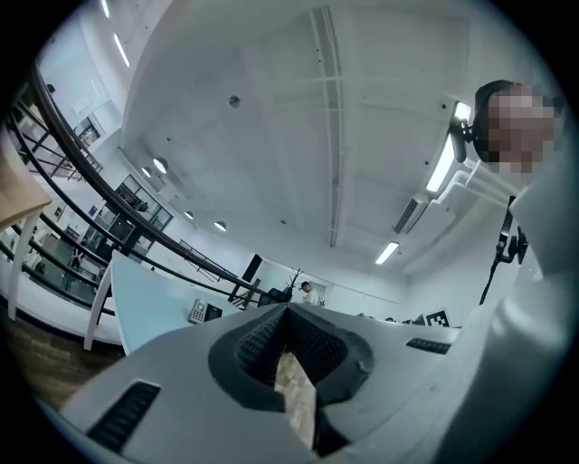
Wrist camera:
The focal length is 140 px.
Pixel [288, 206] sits 4.19 m from the camera.
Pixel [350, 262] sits 4.46 m from the camera.
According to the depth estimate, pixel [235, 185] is 4.35 m from the camera.
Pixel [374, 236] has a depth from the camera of 3.53 m.
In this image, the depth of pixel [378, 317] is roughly 3.43 m.
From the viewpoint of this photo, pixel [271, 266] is 6.00 m away.
